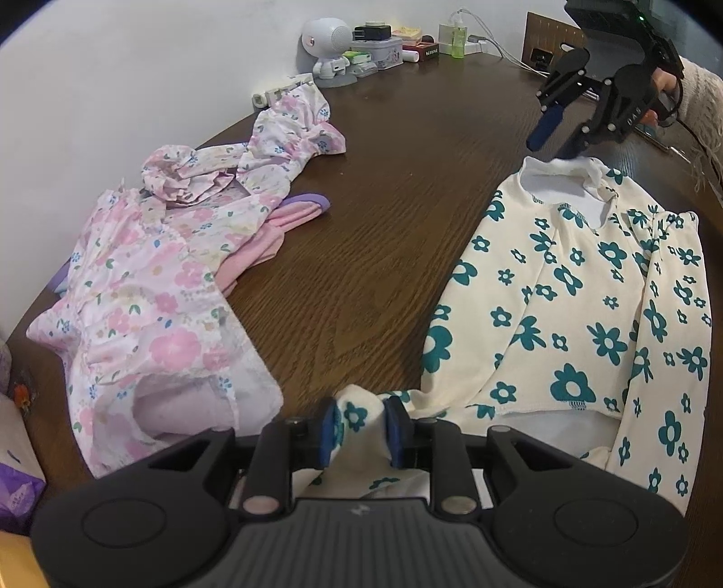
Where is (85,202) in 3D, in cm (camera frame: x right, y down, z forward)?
(-33.4, -15.1, 28.2)

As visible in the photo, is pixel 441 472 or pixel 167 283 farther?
pixel 167 283

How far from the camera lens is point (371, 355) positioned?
0.640ft

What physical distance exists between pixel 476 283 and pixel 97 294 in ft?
0.822

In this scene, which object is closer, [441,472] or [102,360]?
[441,472]

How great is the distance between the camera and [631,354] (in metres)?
0.175

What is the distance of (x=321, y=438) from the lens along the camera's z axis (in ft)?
0.323

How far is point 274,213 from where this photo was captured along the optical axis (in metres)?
0.249

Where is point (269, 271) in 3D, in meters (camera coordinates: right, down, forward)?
(-0.066, -0.041, 0.234)

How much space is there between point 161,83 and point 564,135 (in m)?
0.554

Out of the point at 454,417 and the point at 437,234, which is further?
the point at 437,234

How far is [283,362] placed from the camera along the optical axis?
0.640 ft

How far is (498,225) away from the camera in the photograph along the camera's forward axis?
236 millimetres

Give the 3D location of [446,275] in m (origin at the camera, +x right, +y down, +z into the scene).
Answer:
(0.059, -0.036, 0.225)

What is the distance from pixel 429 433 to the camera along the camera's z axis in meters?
0.099

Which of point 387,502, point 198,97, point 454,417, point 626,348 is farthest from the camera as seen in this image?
point 198,97

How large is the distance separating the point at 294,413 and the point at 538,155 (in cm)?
37.8

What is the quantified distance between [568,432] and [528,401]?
3.1cm

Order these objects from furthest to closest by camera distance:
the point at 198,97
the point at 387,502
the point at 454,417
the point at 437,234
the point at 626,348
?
the point at 198,97 → the point at 437,234 → the point at 626,348 → the point at 454,417 → the point at 387,502

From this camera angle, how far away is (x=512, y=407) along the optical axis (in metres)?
0.160

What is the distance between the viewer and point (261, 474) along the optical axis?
0.229 feet

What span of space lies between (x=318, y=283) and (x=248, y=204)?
8.7 centimetres

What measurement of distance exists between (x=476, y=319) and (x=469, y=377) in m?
0.043
